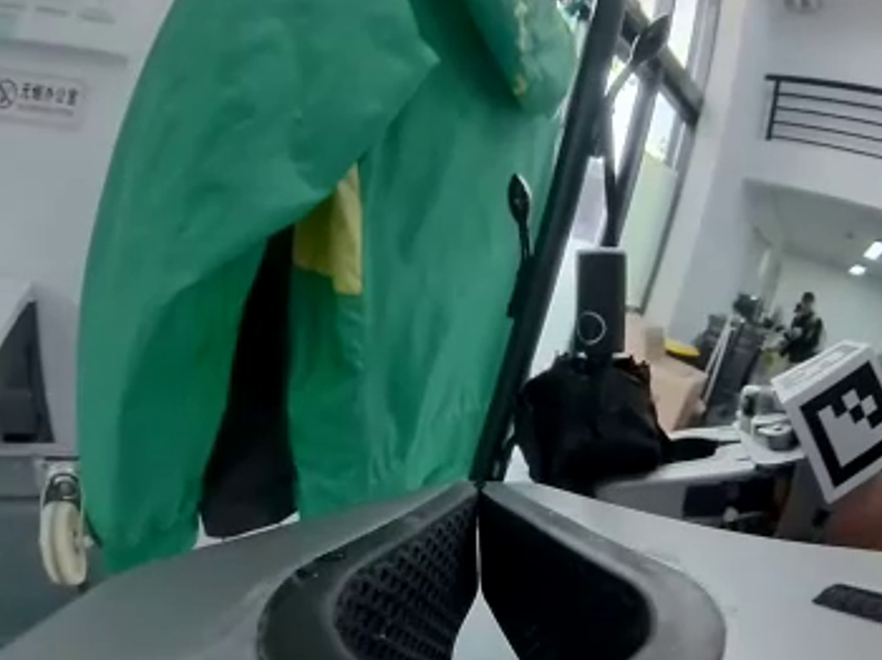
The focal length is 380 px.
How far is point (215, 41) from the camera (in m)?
0.145
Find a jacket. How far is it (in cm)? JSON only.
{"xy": [311, 238], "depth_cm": 25.1}
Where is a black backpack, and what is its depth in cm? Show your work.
Location: (590, 409)
Edges: (565, 353), (605, 483)
Span in the image = √((605 − 565)² + (483 − 353)²) = 136 px
Physical span ≈ 8.8 cm
Distance = focal length × physical span ÷ span in the image = 380 × 8.8 ÷ 136 = 24.6 cm
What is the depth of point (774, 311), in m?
3.956
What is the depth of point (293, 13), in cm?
16.3
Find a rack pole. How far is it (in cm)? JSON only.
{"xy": [553, 248], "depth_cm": 28.2}
